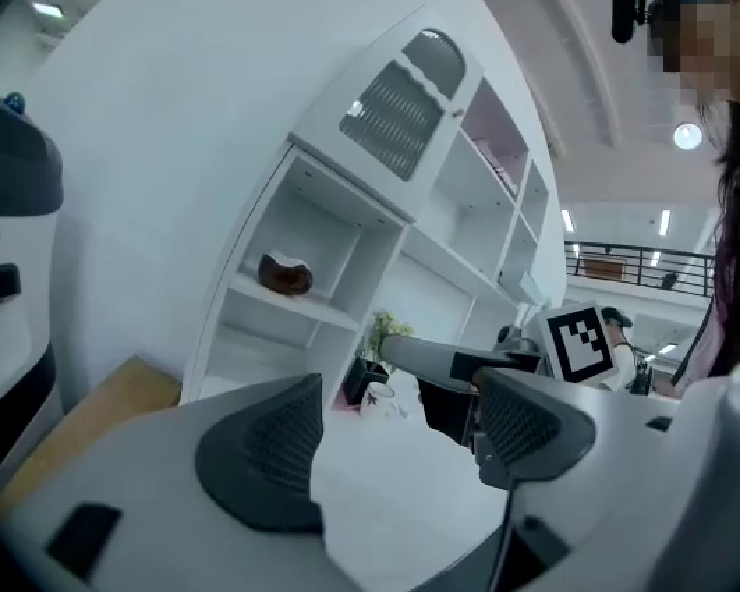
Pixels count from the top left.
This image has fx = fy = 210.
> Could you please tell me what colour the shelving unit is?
The shelving unit is white.
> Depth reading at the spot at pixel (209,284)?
30.1 cm
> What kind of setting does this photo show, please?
It shows a bright indoor space with white walls, ceiling lights and a railed upper level in the background.
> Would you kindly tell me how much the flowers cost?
Sorry, the photo can't show their price.
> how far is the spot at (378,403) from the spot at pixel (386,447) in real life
11.4 cm
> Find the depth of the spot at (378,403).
53.1 cm
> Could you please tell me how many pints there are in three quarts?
There are six pints in three quarts.
